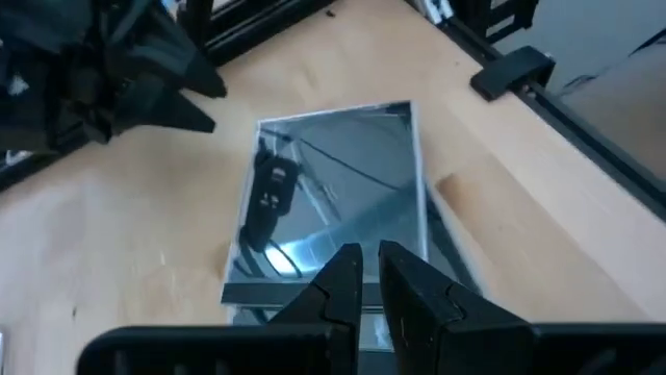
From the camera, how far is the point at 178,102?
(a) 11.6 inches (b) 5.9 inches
a
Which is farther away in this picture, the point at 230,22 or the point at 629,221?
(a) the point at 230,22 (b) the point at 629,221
a
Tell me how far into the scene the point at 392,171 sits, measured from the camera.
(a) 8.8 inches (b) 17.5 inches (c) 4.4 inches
a
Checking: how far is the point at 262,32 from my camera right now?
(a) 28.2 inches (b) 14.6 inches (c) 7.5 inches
b
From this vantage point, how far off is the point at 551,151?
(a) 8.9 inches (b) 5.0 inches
a
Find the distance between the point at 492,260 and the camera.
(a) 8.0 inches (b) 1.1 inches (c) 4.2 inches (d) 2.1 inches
a
